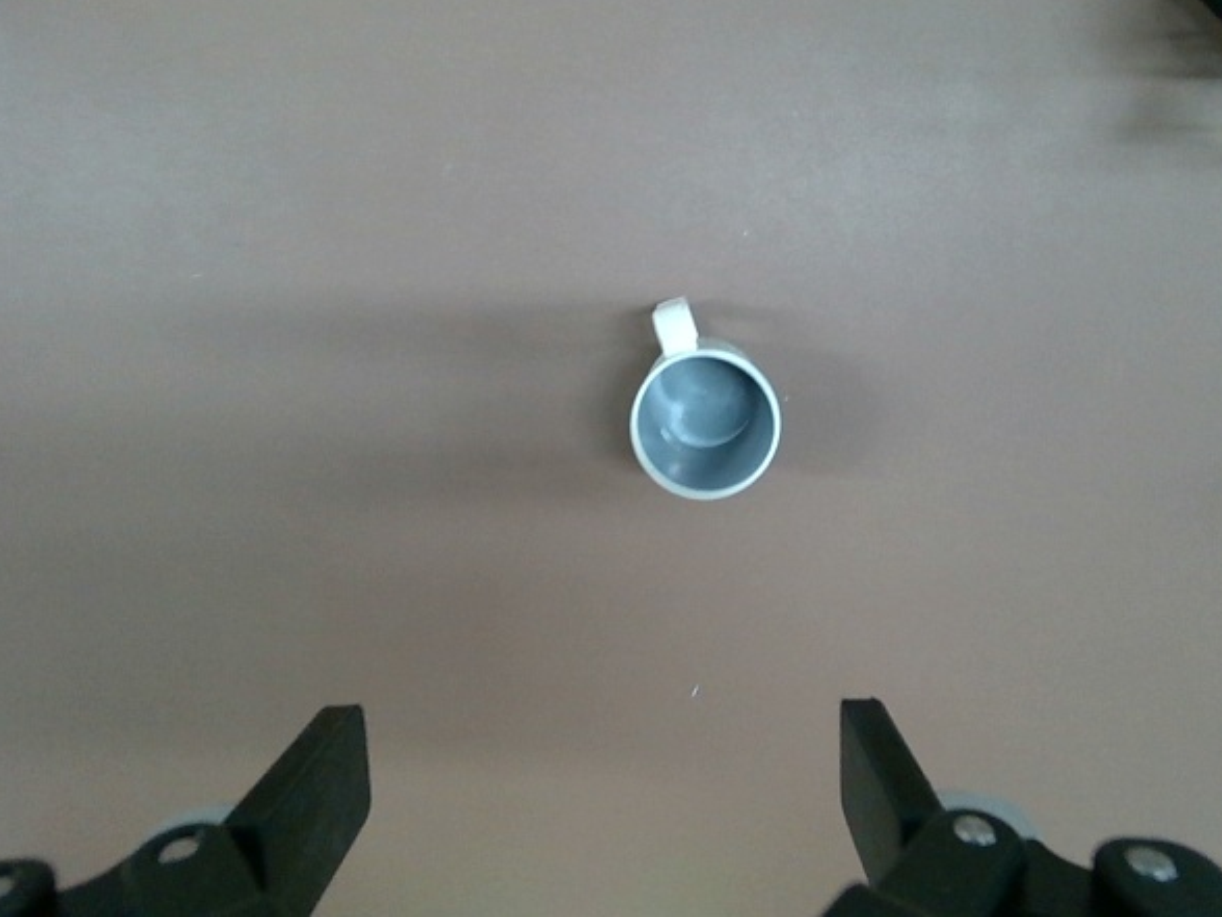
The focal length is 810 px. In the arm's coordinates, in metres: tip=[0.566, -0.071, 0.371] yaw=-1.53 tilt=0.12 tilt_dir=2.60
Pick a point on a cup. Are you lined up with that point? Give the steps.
Cup: pixel (707, 408)
Spot straight below the gripper: (673, 392)
Gap right in the picture: about 0.022 m
Gap up in the picture: about -0.010 m
Picture right, in the arm's axes = (cos(yaw), sin(yaw)) = (cos(-1.53), sin(-1.53)) = (0.041, -0.999)
Picture up, in the arm's axes = (-sin(yaw), cos(yaw)) = (0.999, 0.041)
Move = gap right * picture right + gap up * picture up = 0.022 * (0.041, -0.999) + (-0.010) * (0.999, 0.041) = (-0.009, -0.022) m
New position = tip + move = (0.566, -0.071) + (-0.009, -0.022) = (0.557, -0.093) m
Distance to move = sqrt((-0.009)^2 + (-0.022)^2) = 0.024 m
Lined up (within 0.02 m)? 0.024 >= 0.02, so no
